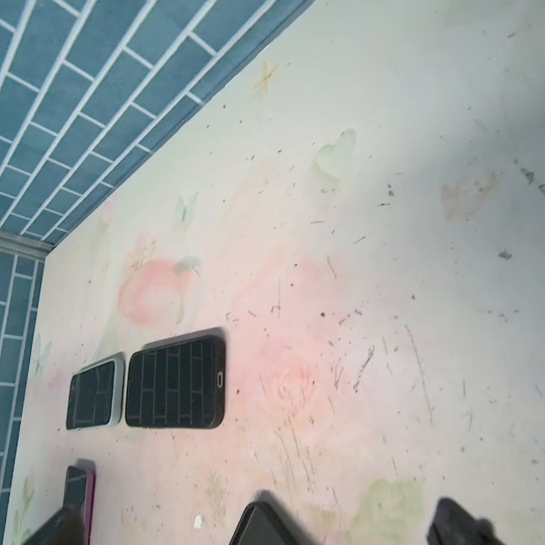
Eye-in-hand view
How far past the fingertips, in the pointing direction, is the black phone case @ (174,391)? (Unit: meters) No need to be exact. Use a full sentence.
Counting only the direction the gripper points, the black phone case @ (174,391) is ahead of the jaw tips by 0.22 m.

What direction, left or right, puts the gripper in line with the black phone case @ (174,391)? Use a full sentence.
The side of the gripper that the black phone case @ (174,391) is on is the left.

